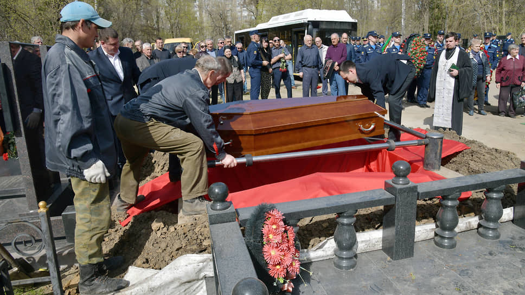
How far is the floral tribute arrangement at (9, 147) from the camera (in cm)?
400.4
